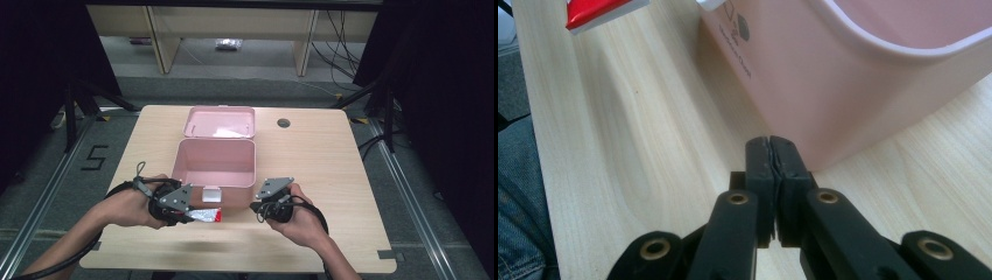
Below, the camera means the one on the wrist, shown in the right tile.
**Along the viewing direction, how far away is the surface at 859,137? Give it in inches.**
6.0 in

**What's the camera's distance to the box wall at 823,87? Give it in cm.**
11.3 cm

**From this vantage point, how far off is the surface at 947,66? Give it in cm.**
9.2 cm

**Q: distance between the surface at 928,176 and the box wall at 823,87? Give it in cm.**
14.7 cm

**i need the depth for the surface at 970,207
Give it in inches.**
7.4 in

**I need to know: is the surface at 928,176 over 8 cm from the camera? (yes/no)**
Yes

